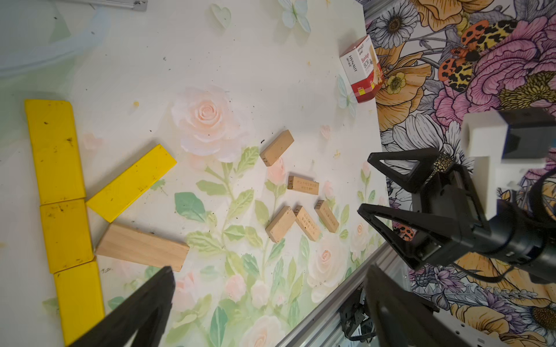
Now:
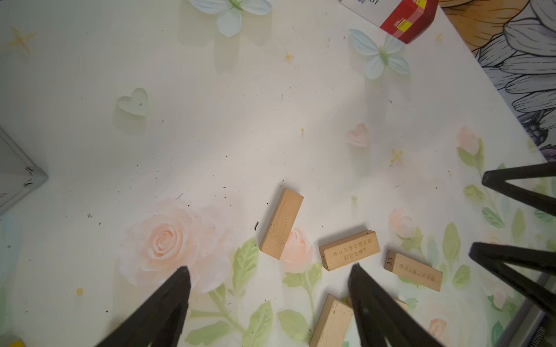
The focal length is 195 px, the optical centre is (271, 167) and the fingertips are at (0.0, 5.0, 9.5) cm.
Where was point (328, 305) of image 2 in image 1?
[284, 209]
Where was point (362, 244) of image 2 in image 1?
[311, 185]
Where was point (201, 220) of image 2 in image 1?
[233, 115]
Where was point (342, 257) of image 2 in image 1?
[300, 185]
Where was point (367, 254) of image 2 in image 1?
[312, 192]
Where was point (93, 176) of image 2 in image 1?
[176, 35]
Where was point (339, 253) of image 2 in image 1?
[300, 182]
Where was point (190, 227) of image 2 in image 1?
[226, 115]
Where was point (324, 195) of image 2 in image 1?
[301, 149]
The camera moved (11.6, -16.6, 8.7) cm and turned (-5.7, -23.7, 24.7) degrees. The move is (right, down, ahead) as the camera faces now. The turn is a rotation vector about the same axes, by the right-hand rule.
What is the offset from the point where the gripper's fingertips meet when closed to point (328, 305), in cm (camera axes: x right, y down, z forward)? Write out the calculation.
Match in image 1: (284, 209)
Lens distortion: small
Without the rotation = (284, 209) rotated by (5.7, 23.7, -24.7) degrees = (384, 165)
Disparity in y = 165 − 305 = -140 px
Pixels from centre = 165 − 167 = -2 px
Depth = (focal length × move down − pixels from centre × move ahead) / disparity = (195 × (-16.6) − (-2) × 8.7) / (-140) = (-3237 − (-17.4)) / (-140) = -3219.6 / (-140) = 23.0 cm
Right of the camera ≈ 6.7 cm
Down from the camera ≈ 15.3 cm
Offset = (right, down, depth) − fingertips = (6.7, 15.3, 23.0) − (0.0, 5.0, 9.5) = (6.7, 10.3, 13.5) cm
Between the fingers? no
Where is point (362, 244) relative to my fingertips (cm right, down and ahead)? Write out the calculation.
Match in image 1: (311, 185)
Lens distortion: small
Without the rotation = (311, 185) rotated by (5.7, 23.7, -24.7) degrees = (407, 126)
Disparity in y = 126 − 244 = -118 px
Pixels from centre = 126 − 167 = -41 px
Depth = (focal length × move down − pixels from centre × move ahead) / disparity = (195 × (-16.6) − (-41) × 8.7) / (-118) = (-3237 − (-356.7)) / (-118) = -2880.3 / (-118) = 24.4 cm
Right of the camera ≈ 11.3 cm
Down from the camera ≈ 9.0 cm
Offset = (right, down, depth) − fingertips = (11.3, 9.0, 24.4) − (0.0, 5.0, 9.5) = (11.3, 4.0, 14.9) cm
Between the fingers? no
